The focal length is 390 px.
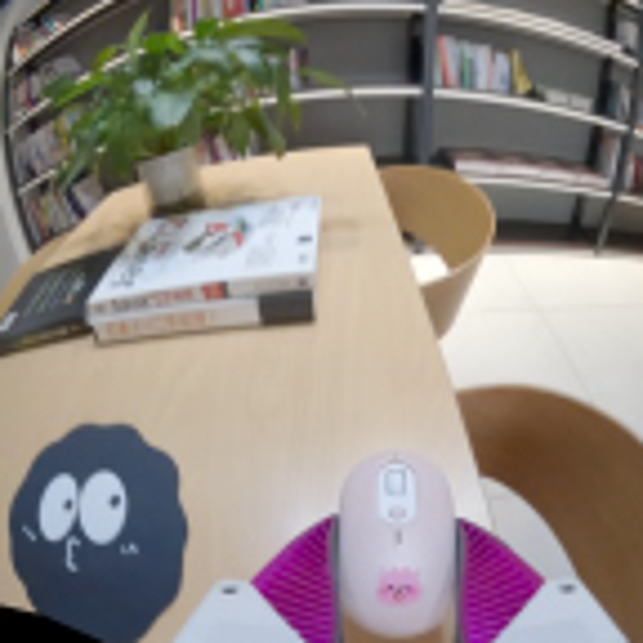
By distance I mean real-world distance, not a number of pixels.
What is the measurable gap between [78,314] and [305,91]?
154.5 centimetres

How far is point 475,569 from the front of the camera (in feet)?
0.321

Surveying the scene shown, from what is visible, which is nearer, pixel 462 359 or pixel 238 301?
pixel 238 301

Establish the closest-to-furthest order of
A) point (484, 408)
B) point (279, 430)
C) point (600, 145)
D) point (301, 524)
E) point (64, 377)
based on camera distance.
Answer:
point (301, 524) → point (279, 430) → point (484, 408) → point (64, 377) → point (600, 145)

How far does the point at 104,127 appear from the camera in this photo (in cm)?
39.8

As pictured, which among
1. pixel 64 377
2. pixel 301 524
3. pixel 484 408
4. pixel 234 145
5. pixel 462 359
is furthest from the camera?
pixel 462 359

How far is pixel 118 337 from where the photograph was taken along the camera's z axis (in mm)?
405

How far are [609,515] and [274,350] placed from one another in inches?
14.45

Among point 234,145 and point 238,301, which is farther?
point 234,145

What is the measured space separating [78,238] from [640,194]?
2.681 m

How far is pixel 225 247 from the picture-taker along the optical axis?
1.421 feet

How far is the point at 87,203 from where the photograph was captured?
181.7cm

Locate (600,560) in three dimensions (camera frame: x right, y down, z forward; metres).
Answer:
(0.272, 0.235, 0.259)

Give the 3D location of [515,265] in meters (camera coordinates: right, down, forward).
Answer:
(0.982, -0.315, 1.831)

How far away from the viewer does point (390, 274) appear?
1.470 ft

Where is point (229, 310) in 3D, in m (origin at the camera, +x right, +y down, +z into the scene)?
(-0.093, -0.013, 0.390)

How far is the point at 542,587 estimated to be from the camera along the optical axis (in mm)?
78

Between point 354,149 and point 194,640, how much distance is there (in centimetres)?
97.9

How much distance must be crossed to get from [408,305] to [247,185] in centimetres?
50.2

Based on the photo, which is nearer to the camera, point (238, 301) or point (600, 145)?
point (238, 301)

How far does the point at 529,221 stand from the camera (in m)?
2.112

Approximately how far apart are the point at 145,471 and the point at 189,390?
0.088 meters

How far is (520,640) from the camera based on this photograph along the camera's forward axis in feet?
0.192
